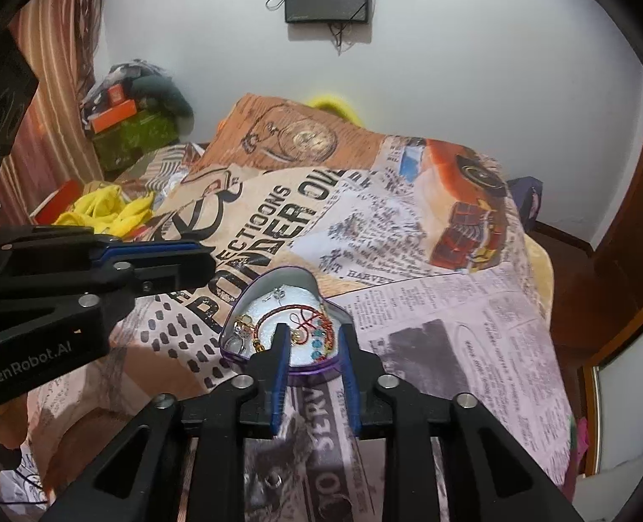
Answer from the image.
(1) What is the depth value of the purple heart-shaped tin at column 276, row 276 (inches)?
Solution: 8.9 inches
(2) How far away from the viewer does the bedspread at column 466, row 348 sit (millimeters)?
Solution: 196 millimeters
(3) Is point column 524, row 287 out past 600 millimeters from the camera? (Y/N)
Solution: N
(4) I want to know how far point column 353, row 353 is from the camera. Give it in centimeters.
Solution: 9.2 centimeters
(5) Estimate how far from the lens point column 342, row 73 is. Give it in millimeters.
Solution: 1045 millimeters
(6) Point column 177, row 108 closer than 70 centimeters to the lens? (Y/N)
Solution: N
